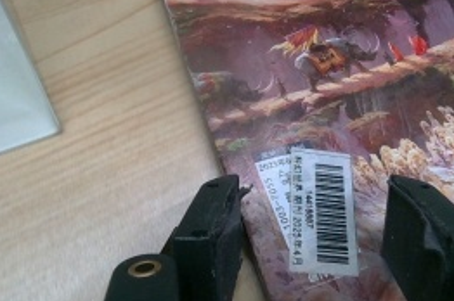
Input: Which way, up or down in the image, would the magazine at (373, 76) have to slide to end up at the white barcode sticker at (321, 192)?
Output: down
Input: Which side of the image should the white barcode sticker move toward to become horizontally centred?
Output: left
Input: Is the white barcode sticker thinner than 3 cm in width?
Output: yes
